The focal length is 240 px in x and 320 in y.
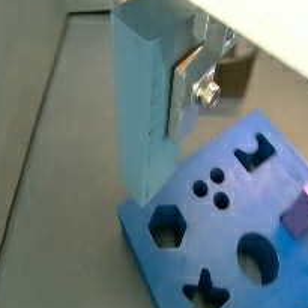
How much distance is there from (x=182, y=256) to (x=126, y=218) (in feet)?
0.227

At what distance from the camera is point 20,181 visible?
352mm

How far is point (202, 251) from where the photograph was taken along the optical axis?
0.251 m

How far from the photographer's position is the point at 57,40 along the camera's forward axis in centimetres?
50.3

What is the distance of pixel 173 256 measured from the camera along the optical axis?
24.8 cm

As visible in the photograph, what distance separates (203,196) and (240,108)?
0.175 meters

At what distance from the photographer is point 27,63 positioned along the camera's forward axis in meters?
0.419

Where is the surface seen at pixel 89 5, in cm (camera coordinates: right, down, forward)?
(-15.4, -26.6, 55.6)

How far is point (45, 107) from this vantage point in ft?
1.386

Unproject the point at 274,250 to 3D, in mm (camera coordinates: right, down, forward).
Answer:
(128, 77, 252)

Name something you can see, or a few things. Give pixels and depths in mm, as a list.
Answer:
- hexagon cutout (165,227): 306 mm

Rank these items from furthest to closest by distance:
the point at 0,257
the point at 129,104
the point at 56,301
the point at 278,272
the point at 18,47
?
the point at 18,47 > the point at 0,257 > the point at 56,301 > the point at 278,272 > the point at 129,104

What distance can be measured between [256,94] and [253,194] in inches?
7.98

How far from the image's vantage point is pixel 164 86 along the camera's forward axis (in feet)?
0.383

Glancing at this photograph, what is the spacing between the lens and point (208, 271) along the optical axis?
9.54 inches

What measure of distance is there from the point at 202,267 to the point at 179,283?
2.6 centimetres

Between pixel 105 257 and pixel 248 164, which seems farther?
pixel 248 164

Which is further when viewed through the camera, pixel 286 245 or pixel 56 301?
pixel 56 301
